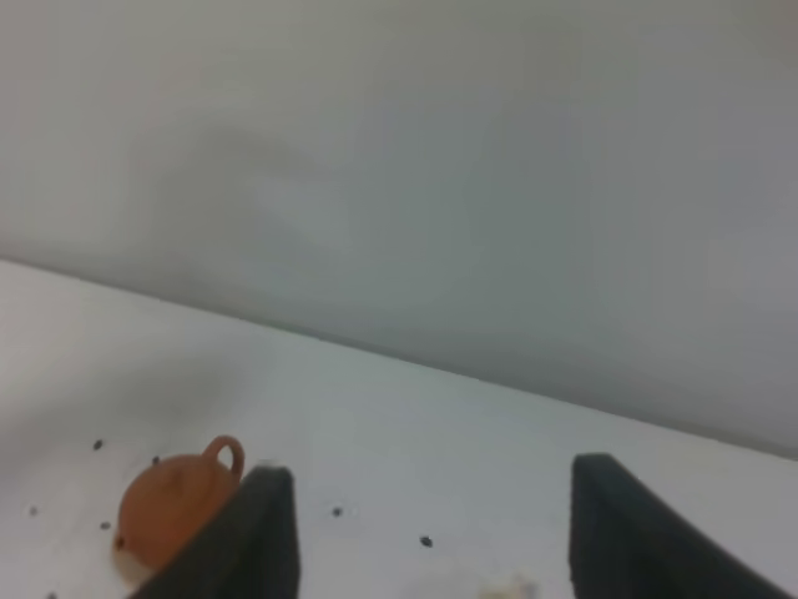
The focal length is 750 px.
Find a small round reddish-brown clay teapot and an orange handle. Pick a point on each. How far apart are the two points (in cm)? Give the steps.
Small round reddish-brown clay teapot: at (178, 493), depth ≈ 53.3 cm
Orange handle: at (222, 442), depth ≈ 61.4 cm
Gap across the image ≈ 2.4 cm
Depth gap = 61.4 - 53.3 = 8.1 cm
Total distance = √(gap across the image² + depth gap²) = √(2.4² + 8.1²) = 8.4 cm
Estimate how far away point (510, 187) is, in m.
0.650
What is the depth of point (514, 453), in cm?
66.1
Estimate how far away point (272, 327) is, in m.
0.827
